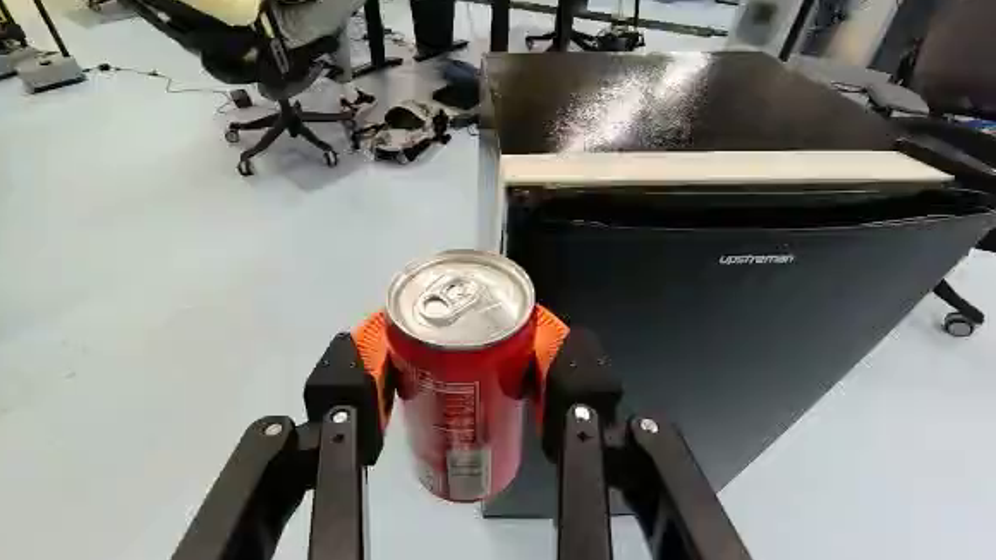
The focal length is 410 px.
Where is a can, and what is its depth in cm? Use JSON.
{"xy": [459, 306], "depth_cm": 14.6}
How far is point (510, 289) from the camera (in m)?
0.154
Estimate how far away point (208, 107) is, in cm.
256.6
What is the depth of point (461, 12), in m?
4.584
